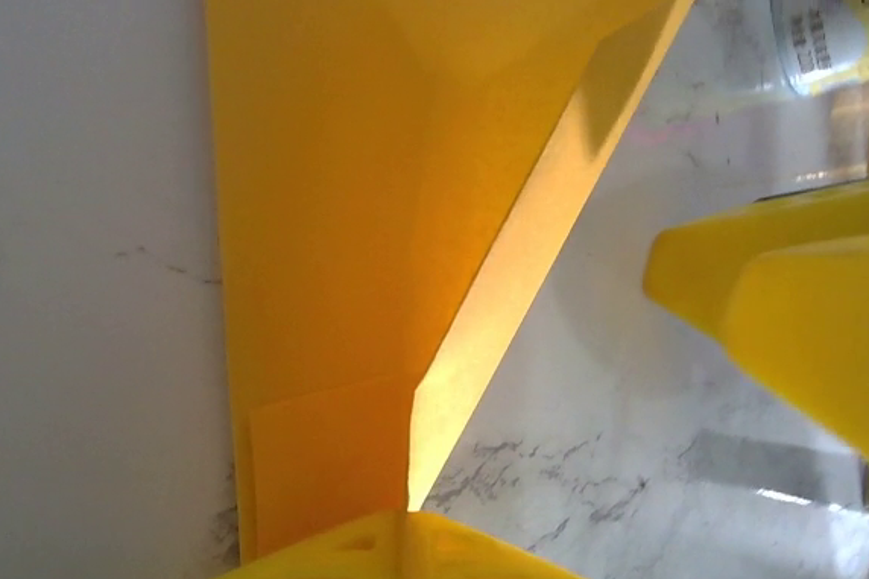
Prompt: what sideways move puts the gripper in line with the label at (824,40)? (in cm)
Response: Right 14.8 cm.

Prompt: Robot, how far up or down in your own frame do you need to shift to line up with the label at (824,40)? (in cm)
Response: Up 6.8 cm.

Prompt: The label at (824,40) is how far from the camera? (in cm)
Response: About 21.0 cm.

